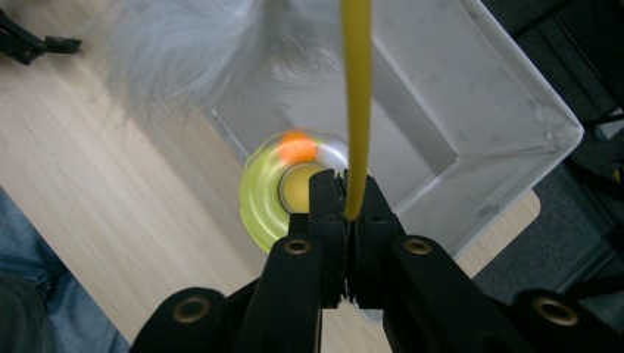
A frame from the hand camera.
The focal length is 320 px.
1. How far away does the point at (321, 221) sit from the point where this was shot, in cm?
Maybe 8.5 centimetres.
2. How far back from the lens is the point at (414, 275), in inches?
That's 2.5 inches.
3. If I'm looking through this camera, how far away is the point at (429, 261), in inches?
It's 2.7 inches away.
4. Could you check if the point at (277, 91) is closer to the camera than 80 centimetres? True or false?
True.
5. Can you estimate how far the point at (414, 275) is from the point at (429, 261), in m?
I'd say 0.007 metres.
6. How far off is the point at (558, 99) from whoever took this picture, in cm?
Close to 31.1 centimetres.
